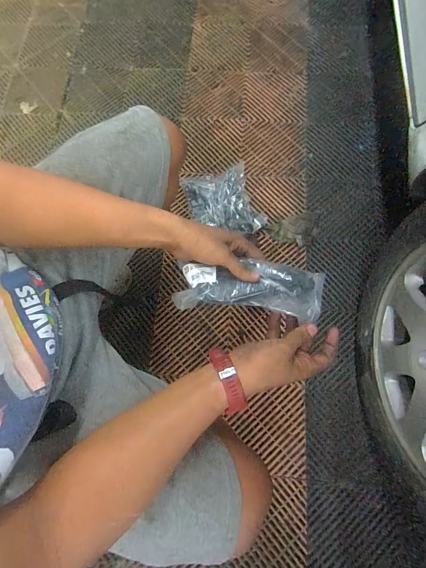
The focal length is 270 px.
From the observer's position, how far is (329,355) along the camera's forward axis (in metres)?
0.377

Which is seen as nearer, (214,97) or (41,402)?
(41,402)

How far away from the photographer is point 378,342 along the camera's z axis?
61.9 centimetres

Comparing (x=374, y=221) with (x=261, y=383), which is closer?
(x=261, y=383)

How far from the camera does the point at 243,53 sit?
3.104 ft

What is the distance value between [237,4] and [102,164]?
3.485 feet

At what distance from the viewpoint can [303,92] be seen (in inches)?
35.61

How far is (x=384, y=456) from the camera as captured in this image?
1.975 feet

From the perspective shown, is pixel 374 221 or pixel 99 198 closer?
pixel 99 198

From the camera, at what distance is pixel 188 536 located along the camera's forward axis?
12.07 inches

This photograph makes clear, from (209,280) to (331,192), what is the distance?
24.98 inches

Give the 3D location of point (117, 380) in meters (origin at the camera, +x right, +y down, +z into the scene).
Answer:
(-0.140, 0.142, 0.401)

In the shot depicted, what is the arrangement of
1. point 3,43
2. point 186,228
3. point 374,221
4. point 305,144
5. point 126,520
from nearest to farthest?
1. point 126,520
2. point 186,228
3. point 374,221
4. point 305,144
5. point 3,43

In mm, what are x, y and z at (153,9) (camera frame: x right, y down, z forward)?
(-217, -1007, 1003)

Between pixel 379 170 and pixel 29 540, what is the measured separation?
1036 mm

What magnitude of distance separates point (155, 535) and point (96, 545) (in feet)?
0.293

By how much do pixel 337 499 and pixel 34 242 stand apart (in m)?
0.781

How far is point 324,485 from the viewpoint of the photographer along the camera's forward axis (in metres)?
0.628

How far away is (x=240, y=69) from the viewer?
0.930 metres

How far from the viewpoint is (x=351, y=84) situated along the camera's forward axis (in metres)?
0.905

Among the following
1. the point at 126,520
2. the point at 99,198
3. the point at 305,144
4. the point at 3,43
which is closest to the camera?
the point at 126,520

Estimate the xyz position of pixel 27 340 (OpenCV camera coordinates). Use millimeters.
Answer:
(-214, 65, 315)

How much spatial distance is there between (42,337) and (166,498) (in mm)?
235
